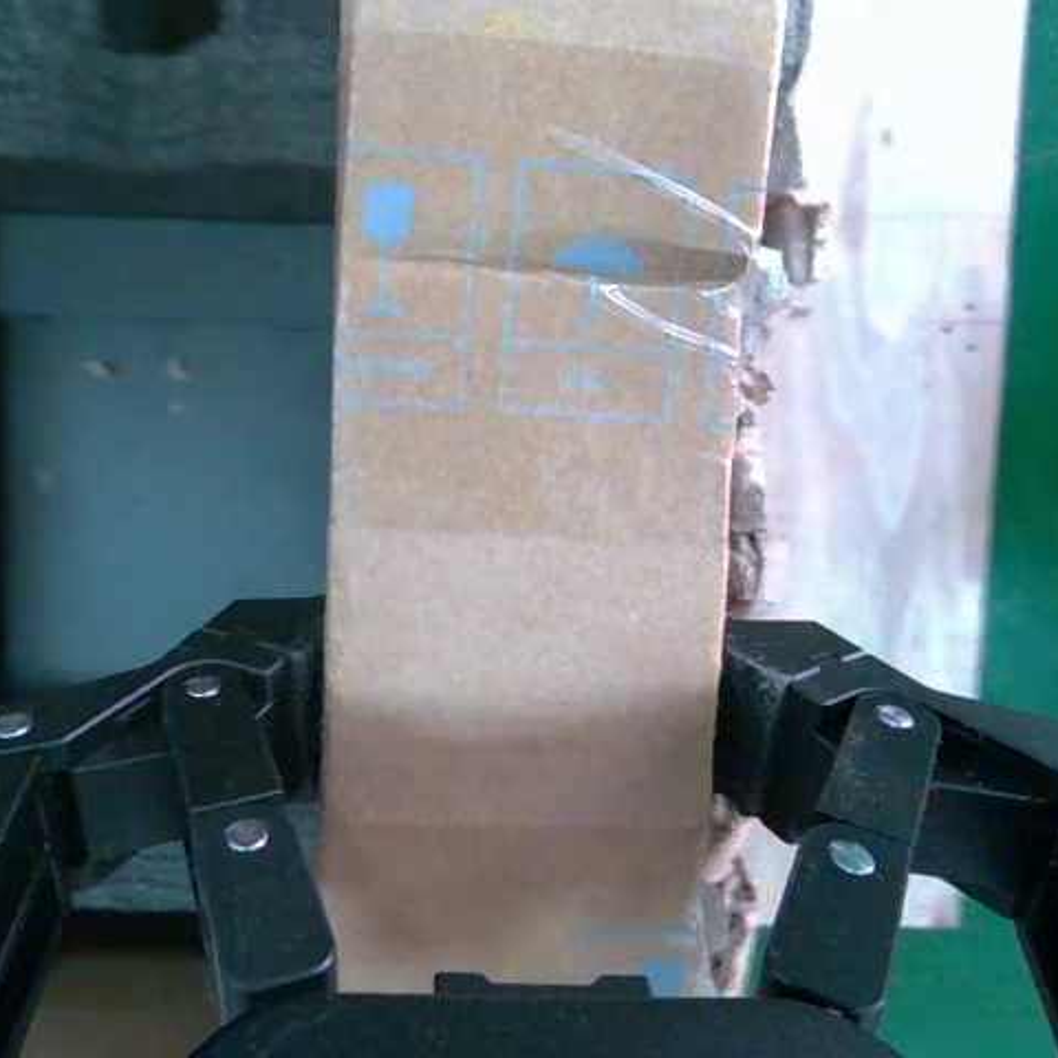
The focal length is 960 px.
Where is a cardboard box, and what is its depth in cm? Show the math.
Pixel: (558, 122)
Edges: (333, 488), (725, 499)
Span in the image = √((725 - 333)² + (499 - 488)²) = 392 px
Real span ≈ 5.1 cm
Distance = focal length × real span / span in the image = 960 × 5.1 / 392 = 12.5 cm
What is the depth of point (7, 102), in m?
0.292
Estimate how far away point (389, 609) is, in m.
0.125
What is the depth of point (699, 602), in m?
0.127
